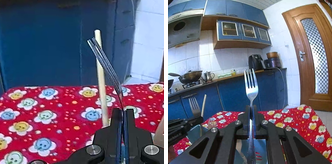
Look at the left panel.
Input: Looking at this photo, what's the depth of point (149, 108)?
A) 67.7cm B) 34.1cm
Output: B) 34.1cm
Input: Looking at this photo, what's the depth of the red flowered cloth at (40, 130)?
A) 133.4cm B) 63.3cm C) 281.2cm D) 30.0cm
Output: D) 30.0cm
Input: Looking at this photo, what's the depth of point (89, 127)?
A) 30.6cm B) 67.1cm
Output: A) 30.6cm
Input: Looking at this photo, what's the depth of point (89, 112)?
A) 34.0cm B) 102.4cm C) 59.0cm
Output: A) 34.0cm
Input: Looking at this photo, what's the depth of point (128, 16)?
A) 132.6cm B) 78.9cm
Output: A) 132.6cm
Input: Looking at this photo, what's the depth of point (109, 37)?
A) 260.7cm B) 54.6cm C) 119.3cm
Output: C) 119.3cm
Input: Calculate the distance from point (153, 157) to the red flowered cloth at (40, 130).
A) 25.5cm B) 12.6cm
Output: A) 25.5cm
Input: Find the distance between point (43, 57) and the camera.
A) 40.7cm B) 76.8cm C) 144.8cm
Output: B) 76.8cm
